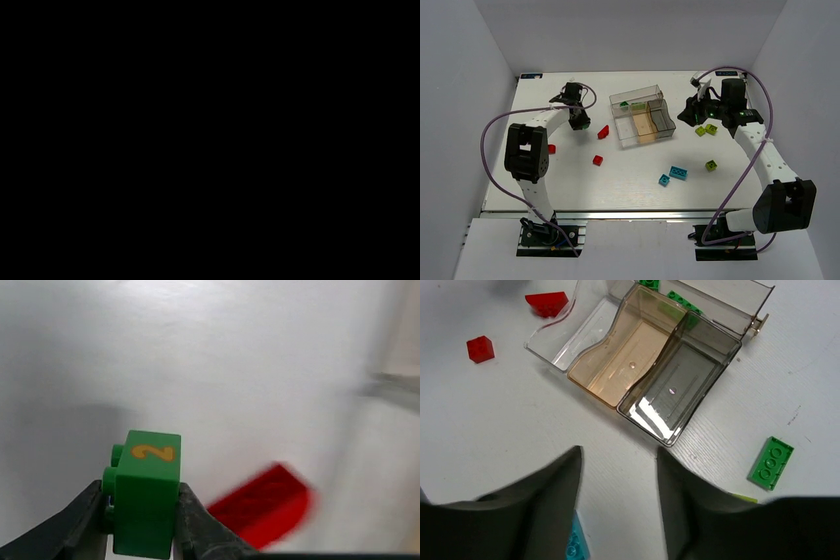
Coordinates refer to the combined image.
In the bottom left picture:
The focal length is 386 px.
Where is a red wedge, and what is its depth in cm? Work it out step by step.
Location: (261, 505)
Endpoints: (248, 481), (283, 537)
Apparent size = sqrt((283 - 248)^2 + (537 - 481)^2) = 66 px
True size ≈ 3.5 cm
Depth = focal length * true size / apparent size = 386 * 3.5 / 66 = 20.5 cm
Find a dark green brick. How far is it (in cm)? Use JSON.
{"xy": [144, 492], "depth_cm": 11.8}
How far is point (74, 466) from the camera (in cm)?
18.2
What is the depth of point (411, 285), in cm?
17.6
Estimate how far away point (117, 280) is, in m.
0.15
